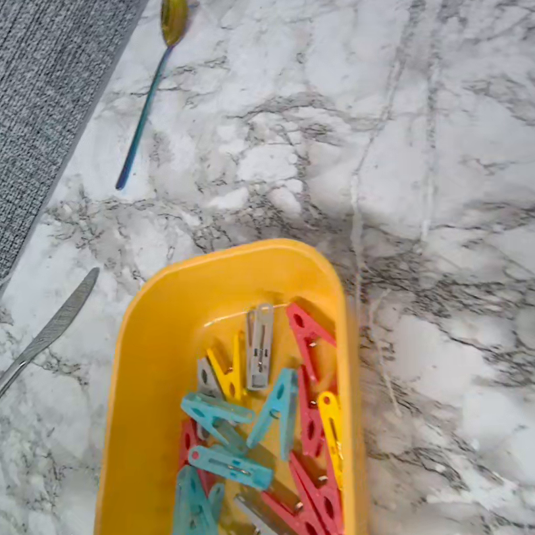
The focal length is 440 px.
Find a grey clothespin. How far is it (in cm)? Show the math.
Location: (260, 317)
Endpoints: (259, 390), (260, 305)
Size in pixels = sqrt((260 - 259)^2 + (390 - 305)^2) = 85 px
True size: about 5.8 cm
Depth = focal length * true size / size in pixels = 440 * 5.8 / 85 = 30.0 cm
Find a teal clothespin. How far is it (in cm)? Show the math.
Location: (212, 460)
Endpoints: (189, 452), (271, 480)
Size in pixels = sqrt((271 - 189)^2 + (480 - 452)^2) = 87 px
True size: about 5.9 cm
Depth = focal length * true size / size in pixels = 440 * 5.9 / 87 = 29.8 cm
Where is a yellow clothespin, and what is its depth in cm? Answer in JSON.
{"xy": [229, 378], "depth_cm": 31.7}
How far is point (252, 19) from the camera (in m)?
0.425
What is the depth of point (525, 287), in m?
0.259
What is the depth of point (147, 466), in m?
0.300
